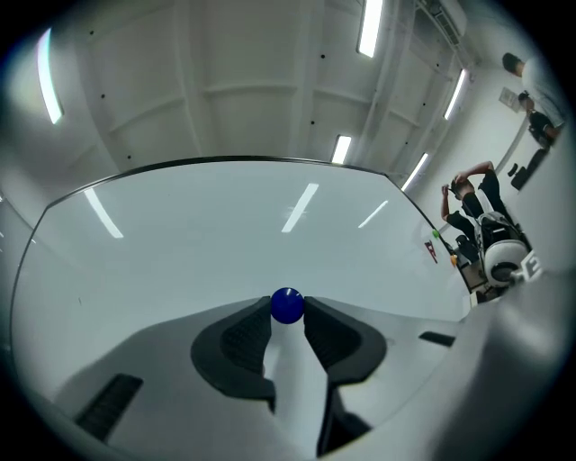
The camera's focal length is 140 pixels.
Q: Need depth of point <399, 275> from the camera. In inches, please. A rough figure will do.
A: 7
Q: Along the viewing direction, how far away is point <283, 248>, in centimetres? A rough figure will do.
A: 16
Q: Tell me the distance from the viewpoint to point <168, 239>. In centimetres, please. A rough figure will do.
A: 13
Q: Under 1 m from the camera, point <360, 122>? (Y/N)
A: N.
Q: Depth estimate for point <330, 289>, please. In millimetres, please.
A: 139
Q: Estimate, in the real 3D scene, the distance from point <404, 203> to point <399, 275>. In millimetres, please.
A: 307
